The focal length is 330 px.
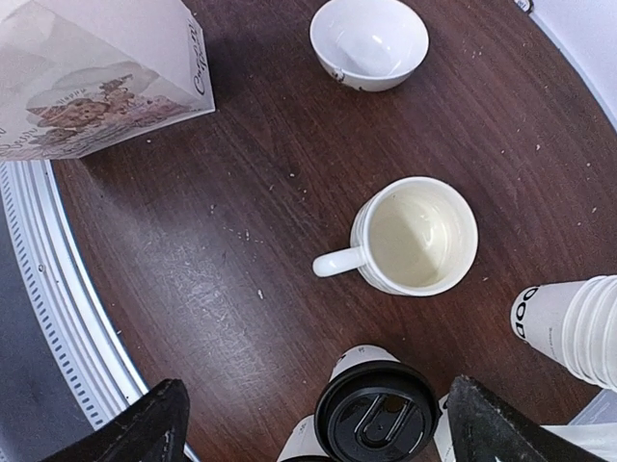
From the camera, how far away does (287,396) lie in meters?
0.308

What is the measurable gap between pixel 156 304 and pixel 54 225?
0.197 meters

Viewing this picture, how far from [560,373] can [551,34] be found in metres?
0.477

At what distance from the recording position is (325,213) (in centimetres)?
32.5

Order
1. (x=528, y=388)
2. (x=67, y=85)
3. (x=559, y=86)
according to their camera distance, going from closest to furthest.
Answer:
(x=67, y=85) < (x=528, y=388) < (x=559, y=86)

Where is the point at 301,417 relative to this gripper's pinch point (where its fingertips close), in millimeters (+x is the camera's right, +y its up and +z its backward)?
(-14, -143, -212)

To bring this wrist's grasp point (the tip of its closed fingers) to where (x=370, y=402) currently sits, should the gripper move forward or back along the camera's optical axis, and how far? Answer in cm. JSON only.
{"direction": "forward", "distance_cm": 9.7}

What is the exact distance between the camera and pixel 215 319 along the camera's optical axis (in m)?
0.321

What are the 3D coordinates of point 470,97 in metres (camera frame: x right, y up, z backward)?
(0.182, 0.152, -0.328)

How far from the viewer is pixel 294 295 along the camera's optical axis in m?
0.318

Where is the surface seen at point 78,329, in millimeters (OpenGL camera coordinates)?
(-298, -128, -327)

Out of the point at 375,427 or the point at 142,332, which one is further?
the point at 142,332

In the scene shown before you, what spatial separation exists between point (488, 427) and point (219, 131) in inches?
13.85

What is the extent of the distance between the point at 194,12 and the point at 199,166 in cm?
23.7

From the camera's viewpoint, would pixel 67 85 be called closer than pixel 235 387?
Yes

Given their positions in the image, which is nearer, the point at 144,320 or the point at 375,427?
the point at 375,427

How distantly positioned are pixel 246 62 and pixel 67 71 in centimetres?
23.1

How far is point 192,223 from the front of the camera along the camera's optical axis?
333 mm

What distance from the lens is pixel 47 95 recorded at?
0.170 metres

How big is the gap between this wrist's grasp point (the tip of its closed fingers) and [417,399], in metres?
0.127

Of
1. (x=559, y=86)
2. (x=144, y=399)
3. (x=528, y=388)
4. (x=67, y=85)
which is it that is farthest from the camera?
(x=559, y=86)

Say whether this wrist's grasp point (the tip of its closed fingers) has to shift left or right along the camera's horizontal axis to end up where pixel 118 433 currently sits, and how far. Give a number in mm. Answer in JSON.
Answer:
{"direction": "left", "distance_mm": 48}

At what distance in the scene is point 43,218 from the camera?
34.7 centimetres

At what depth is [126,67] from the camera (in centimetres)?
18.6

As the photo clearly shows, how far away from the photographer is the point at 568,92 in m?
0.322

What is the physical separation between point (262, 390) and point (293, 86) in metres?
0.331

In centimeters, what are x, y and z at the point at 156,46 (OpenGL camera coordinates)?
(-12.4, 14.4, -21.1)
